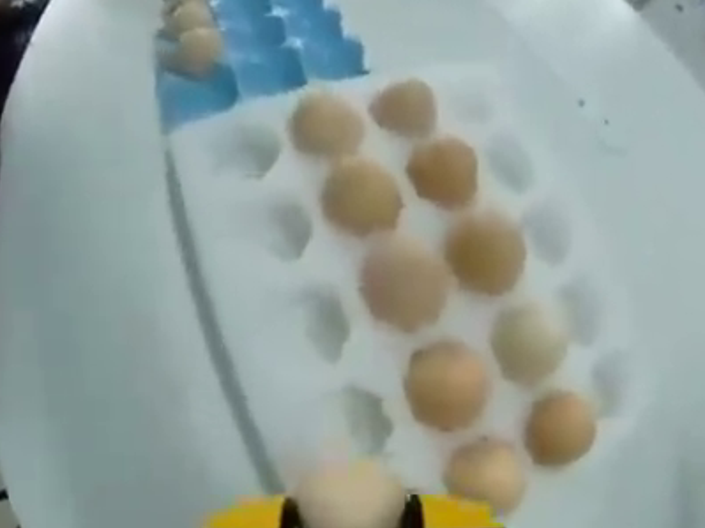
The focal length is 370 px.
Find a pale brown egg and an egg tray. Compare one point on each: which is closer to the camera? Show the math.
Pale brown egg: pixel (405, 279), depth: about 17.4 cm
Egg tray: pixel (287, 41), depth: about 21.3 cm
Depths: 17.4 < 21.3
Answer: pale brown egg
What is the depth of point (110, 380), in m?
0.19
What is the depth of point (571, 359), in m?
0.19
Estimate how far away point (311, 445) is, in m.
0.17
